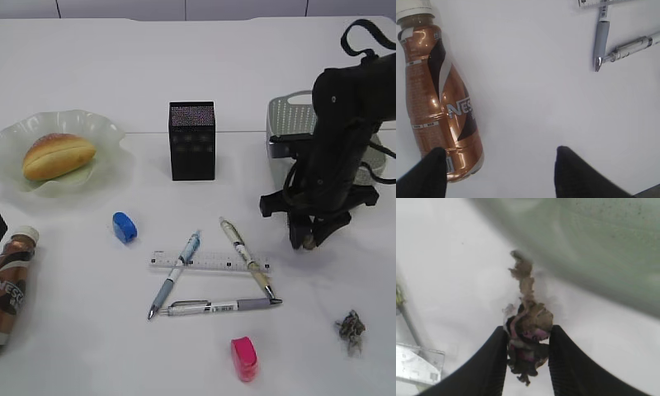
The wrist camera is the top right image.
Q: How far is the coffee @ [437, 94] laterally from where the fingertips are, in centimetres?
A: It's 5.2 cm to the left.
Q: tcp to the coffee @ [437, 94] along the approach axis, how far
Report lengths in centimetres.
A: 9.5 cm from the fingertips.
